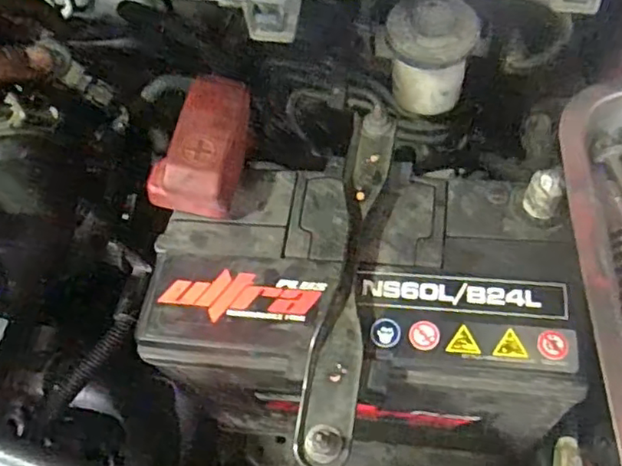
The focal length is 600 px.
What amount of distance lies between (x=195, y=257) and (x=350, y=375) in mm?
110

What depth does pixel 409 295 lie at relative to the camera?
1.010ft

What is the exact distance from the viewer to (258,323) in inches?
12.32

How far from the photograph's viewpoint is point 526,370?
0.929 ft

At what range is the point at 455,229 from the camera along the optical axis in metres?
0.325

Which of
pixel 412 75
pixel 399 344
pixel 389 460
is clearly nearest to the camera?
pixel 399 344

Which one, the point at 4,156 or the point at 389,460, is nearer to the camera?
the point at 4,156

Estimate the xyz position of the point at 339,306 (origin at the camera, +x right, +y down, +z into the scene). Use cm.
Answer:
(1.5, 3.8, 30.6)

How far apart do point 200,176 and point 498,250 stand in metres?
0.162

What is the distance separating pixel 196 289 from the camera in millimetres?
326

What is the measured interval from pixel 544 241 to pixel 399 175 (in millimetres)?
88

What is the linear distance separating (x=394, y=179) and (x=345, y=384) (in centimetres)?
12.1

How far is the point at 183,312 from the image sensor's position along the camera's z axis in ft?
1.049

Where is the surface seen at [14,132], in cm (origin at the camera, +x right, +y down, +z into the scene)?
(-16.3, -5.6, 34.5)

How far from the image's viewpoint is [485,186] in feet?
1.109

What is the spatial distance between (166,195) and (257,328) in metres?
0.086

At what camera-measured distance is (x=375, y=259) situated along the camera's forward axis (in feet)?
1.046

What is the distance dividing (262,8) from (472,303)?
18.3 cm

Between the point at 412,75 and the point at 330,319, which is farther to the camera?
the point at 412,75

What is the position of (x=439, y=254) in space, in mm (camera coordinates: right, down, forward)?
(69, 12, 318)

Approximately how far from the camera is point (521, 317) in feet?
0.964

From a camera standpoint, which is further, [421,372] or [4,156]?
[4,156]

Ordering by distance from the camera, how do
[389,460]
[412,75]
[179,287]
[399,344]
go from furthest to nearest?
[389,460], [412,75], [179,287], [399,344]
